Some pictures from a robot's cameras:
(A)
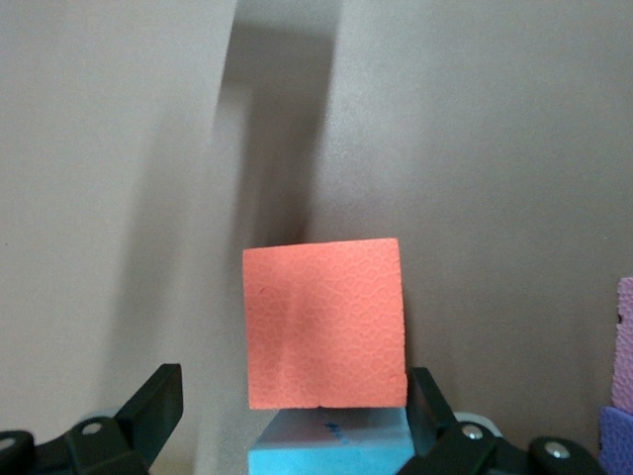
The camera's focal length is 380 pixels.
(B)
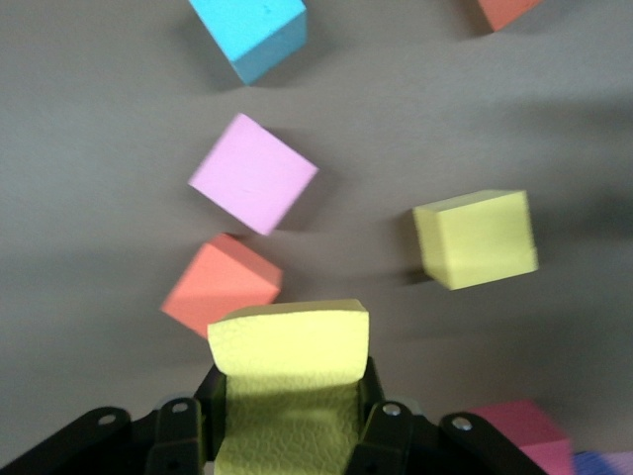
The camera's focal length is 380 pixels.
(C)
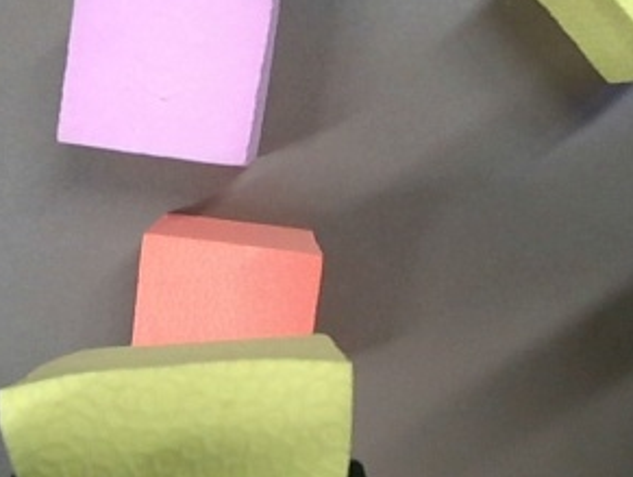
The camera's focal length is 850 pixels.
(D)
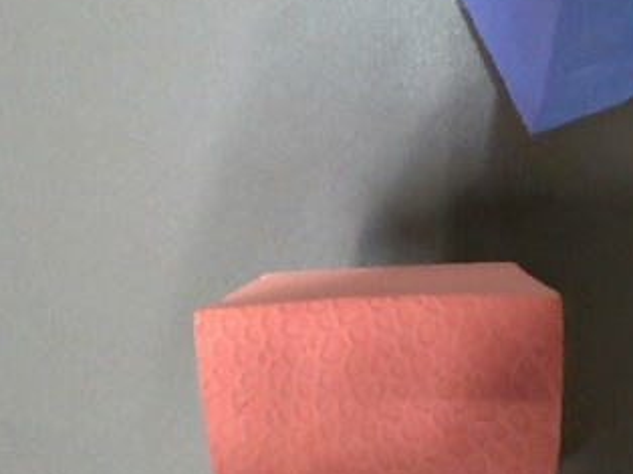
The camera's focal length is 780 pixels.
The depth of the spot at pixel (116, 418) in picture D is 234 millimetres.
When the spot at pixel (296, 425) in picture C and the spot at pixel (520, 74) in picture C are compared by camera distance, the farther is the spot at pixel (520, 74) in picture C.
